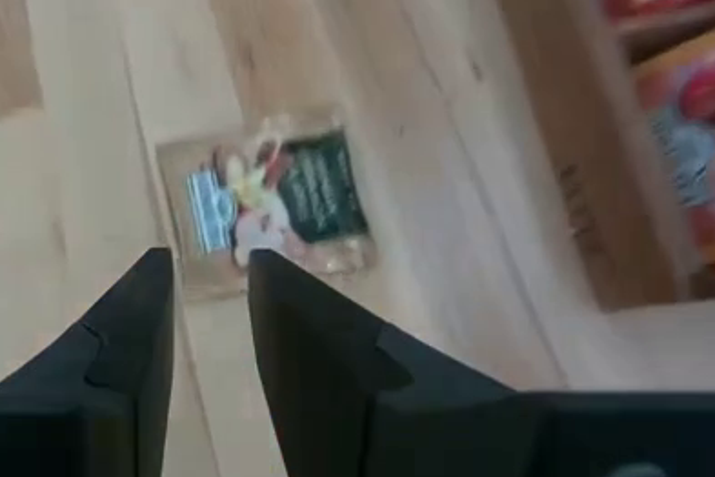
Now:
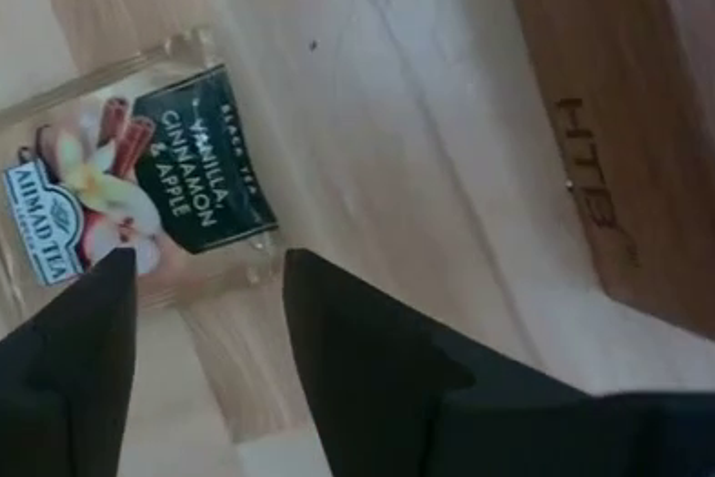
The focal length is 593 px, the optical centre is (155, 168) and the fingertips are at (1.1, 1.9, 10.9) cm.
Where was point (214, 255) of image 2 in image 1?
[322, 246]
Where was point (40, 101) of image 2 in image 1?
[219, 136]
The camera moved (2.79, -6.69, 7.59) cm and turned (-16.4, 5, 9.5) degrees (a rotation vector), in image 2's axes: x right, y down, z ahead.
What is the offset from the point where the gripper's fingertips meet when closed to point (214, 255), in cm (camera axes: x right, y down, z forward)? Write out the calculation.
Match in image 1: (322, 246)
Lens distortion: small
Corrected for the turn = (322, 246) rotated by (16.4, -5, -9.5) degrees = (265, 52)
Parallax in y = 52 - 255 = -203 px
Pixels from centre = 52 - 168 = -116 px
Depth = (focal length * move down - pixels from centre * move ahead) / parallax = (593 * (-6.69) - (-116) * 7.59) / (-203) = (-3967.17 - (-880.44)) / (-203) = -3086.73 / (-203) = 15.2 cm
Right of the camera = (x - centre x) * depth / focal length = (214 - 155) * 15.2 / 593 = 1.5 cm
Down from the camera = (y - centre y) * depth / focal length = (255 - 168) * 15.2 / 593 = 2.2 cm
From the fingertips = (right, down, depth) - fingertips = (1.5, 2.2, 15.2) - (1.1, 1.9, 10.9) = (0.4, 0.3, 4.3) cm
Between the fingers? no
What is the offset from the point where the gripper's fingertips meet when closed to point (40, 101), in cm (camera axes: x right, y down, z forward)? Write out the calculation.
Match in image 1: (219, 136)
Lens distortion: small
Corrected for the turn = (219, 136) rotated by (16.4, -5, -9.5) degrees = (148, -47)
Parallax in y = -47 - 101 = -148 px
Pixels from centre = -47 - 168 = -215 px
Depth = (focal length * move down - pixels from centre * move ahead) / parallax = (593 * (-6.69) - (-215) * 7.59) / (-148) = (-3967.17 - (-1631.85)) / (-148) = -2335.32 / (-148) = 15.8 cm
Right of the camera = (x - centre x) * depth / focal length = (40 - 155) * 15.8 / 593 = -3.1 cm
Down from the camera = (y - centre y) * depth / focal length = (101 - 168) * 15.8 / 593 = -1.8 cm
From the fingertips = (right, down, depth) - fingertips = (-3.1, -1.8, 15.8) - (1.1, 1.9, 10.9) = (-4.2, -3.7, 4.9) cm
Between the fingers? no
